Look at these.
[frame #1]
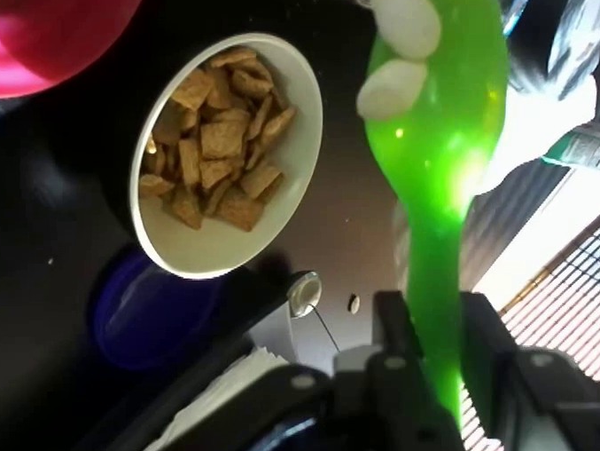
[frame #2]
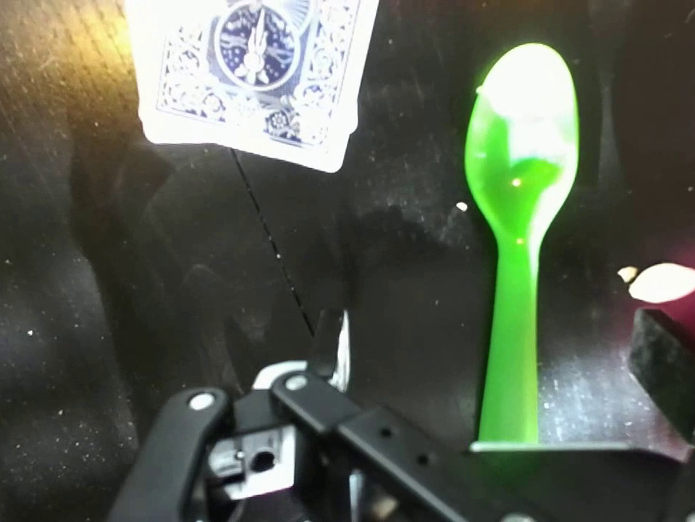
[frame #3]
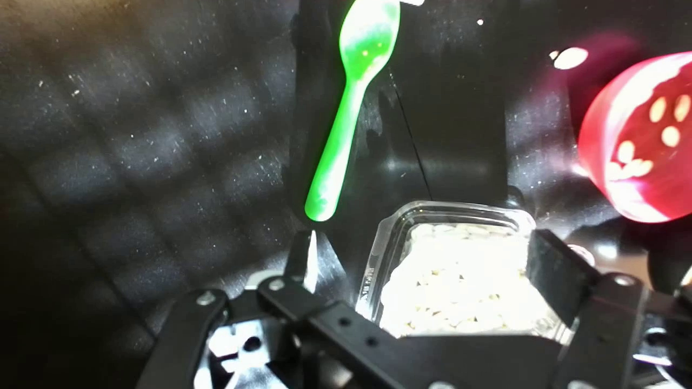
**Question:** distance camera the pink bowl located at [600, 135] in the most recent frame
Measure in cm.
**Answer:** 26.9 cm.

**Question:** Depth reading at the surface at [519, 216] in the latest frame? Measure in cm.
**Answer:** 32.2 cm.

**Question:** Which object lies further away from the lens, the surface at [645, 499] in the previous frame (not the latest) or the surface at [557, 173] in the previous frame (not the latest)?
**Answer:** The surface at [557, 173] in the previous frame (not the latest).

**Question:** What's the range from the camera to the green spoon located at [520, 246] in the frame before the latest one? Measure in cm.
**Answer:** 15.8 cm.

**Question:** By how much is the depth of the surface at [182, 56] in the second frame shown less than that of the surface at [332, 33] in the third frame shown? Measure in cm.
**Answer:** 7.6 cm.

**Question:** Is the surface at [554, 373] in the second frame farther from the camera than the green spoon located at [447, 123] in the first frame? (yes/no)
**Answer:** Yes.

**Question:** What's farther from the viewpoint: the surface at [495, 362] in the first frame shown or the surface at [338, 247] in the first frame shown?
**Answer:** The surface at [338, 247] in the first frame shown.

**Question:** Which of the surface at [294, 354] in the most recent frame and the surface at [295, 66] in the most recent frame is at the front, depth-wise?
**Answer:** The surface at [294, 354] in the most recent frame.

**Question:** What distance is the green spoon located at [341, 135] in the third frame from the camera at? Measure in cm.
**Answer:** 26.1 cm.

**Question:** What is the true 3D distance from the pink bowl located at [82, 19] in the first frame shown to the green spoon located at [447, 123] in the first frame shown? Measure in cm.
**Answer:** 17.0 cm.

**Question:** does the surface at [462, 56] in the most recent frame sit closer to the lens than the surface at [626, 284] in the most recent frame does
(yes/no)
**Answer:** No.

